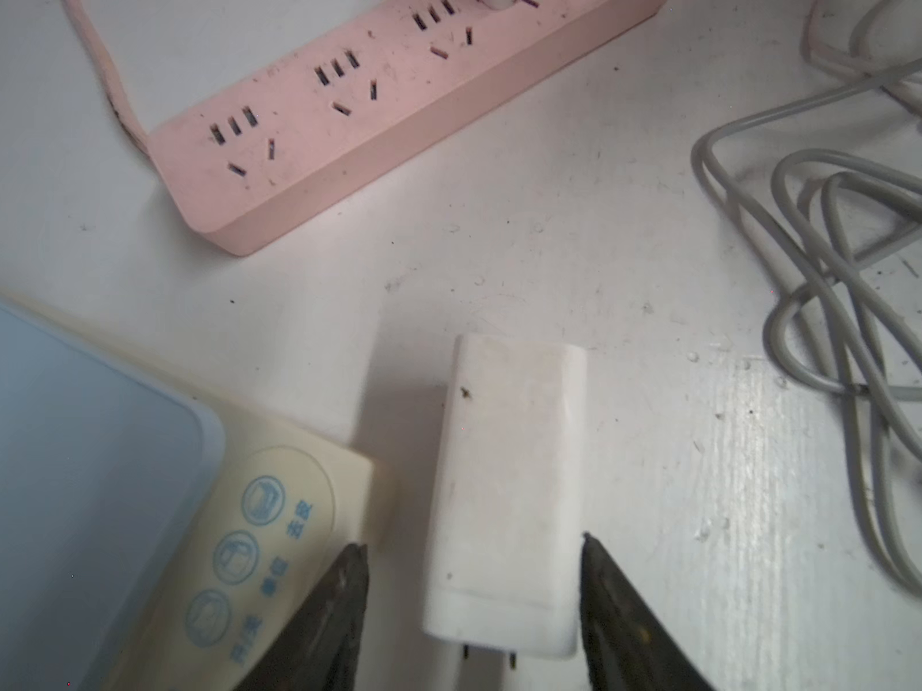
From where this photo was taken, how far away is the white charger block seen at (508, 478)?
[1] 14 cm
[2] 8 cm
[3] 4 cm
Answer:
2
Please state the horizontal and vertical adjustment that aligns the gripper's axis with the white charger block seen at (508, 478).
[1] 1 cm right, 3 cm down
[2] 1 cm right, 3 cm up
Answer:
2
